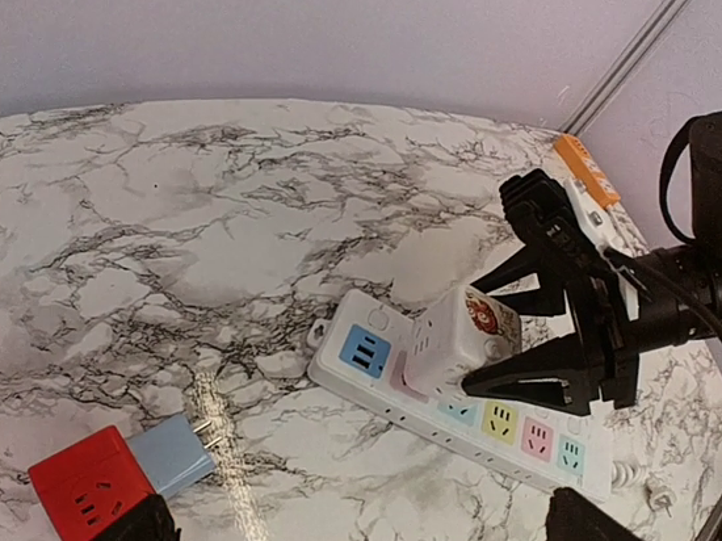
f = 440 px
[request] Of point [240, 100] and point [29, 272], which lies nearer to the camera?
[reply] point [29, 272]
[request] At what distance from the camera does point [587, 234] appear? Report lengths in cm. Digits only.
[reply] 17.6
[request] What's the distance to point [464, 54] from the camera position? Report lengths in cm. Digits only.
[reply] 58.7
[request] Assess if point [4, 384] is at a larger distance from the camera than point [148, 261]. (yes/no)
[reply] no
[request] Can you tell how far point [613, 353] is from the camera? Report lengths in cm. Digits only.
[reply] 19.9
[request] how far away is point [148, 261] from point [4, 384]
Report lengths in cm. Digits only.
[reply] 15.0
